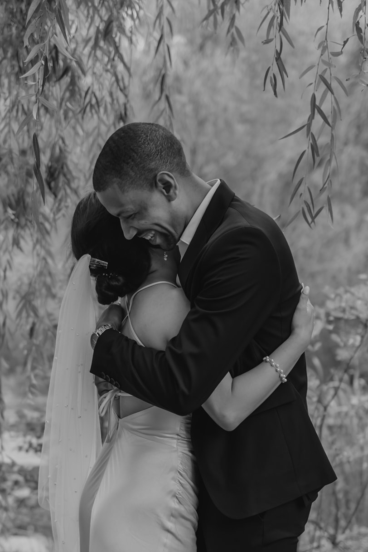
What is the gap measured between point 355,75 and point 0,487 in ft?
9.47

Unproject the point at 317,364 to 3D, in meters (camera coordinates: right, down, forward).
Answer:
(0.79, 0.52, 4.58)

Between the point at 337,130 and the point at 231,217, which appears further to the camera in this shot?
the point at 337,130

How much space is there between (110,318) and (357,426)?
12.1 feet

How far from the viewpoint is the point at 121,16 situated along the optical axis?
299cm

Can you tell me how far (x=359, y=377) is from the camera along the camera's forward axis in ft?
25.3

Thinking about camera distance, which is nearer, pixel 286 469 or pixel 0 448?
pixel 286 469

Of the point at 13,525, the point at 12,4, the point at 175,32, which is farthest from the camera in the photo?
the point at 175,32

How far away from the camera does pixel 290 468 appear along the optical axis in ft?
6.38

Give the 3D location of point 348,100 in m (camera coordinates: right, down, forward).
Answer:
(1.66, -1.77, 7.80)

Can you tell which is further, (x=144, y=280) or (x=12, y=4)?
(x=12, y=4)

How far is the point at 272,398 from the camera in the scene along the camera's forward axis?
1.96 meters

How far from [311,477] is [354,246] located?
6.35 metres

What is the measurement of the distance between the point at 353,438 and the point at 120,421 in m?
3.35

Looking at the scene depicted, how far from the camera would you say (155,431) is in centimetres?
207

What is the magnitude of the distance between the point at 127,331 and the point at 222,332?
0.40 m

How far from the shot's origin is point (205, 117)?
808cm

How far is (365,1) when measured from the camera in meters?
2.08

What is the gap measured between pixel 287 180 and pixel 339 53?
6262mm

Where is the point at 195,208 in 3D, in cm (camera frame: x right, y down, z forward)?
(3, -18, 201)

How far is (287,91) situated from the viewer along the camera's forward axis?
8.18 meters

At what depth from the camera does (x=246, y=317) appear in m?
1.78

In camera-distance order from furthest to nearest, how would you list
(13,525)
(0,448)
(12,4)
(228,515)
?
(13,525) → (0,448) → (12,4) → (228,515)
